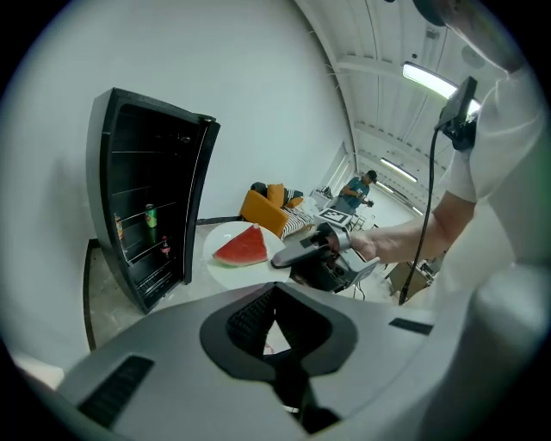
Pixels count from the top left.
Pixel [250, 188] is farther from the camera than pixel [260, 131] by 0.41 m.
The z-distance from the camera to pixel [263, 152] is 1.42 m.
Between pixel [313, 210] and pixel [262, 160], the more distant from the lens is pixel [313, 210].
The distance between the lens and pixel [265, 179] is 1.72 m.
The straight-line distance between pixel [313, 210] and pixel [263, 152] is 1.40 m.
The depth of pixel [164, 236] is 0.58 m.
